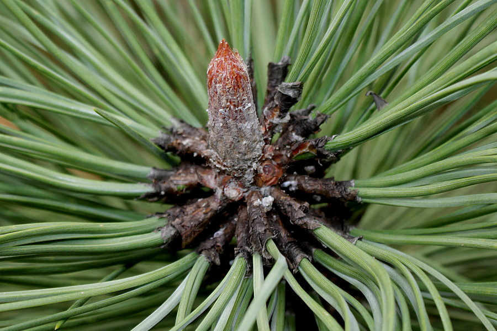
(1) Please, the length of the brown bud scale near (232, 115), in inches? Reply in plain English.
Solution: The overall length of the brown bud scale near (232, 115) works out to 0.8 inches.
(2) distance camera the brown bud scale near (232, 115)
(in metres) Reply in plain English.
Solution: From the lens, the brown bud scale near (232, 115) is about 0.095 metres away.
